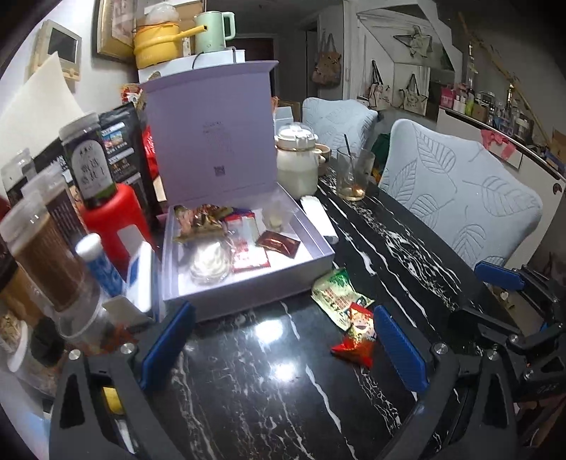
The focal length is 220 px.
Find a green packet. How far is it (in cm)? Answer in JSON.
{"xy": [333, 289], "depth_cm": 28.0}
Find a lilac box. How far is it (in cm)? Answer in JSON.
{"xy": [211, 120], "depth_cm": 32.3}
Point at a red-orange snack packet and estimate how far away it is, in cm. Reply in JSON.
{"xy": [356, 347], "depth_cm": 20.3}
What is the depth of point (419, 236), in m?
0.382
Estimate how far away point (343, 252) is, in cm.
35.5
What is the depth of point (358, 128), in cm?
59.5
